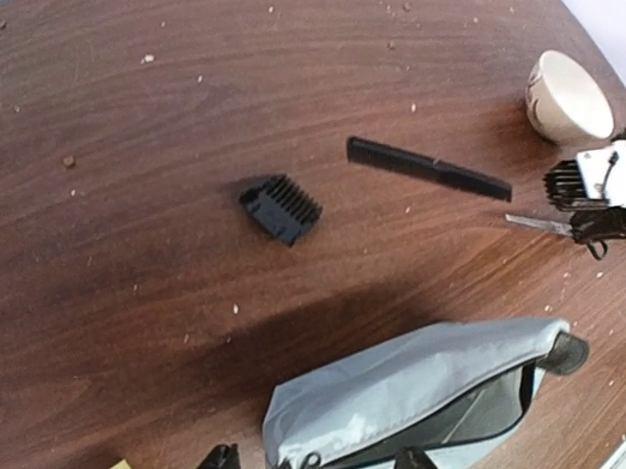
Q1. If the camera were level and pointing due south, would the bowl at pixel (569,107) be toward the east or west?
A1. west

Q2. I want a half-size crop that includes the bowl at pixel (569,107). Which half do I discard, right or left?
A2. left

